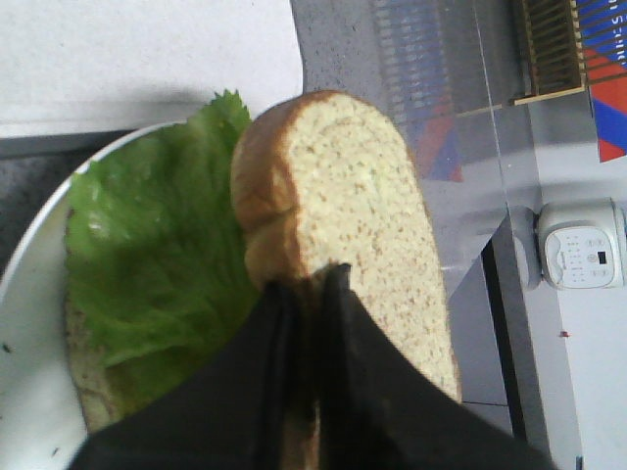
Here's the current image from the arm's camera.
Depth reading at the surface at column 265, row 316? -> 4 inches.
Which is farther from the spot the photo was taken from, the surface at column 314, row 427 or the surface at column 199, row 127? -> The surface at column 199, row 127.
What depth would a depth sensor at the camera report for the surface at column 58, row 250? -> 6 inches.
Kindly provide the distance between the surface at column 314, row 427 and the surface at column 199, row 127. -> 4 inches.
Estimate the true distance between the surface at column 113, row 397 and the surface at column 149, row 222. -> 2 inches.
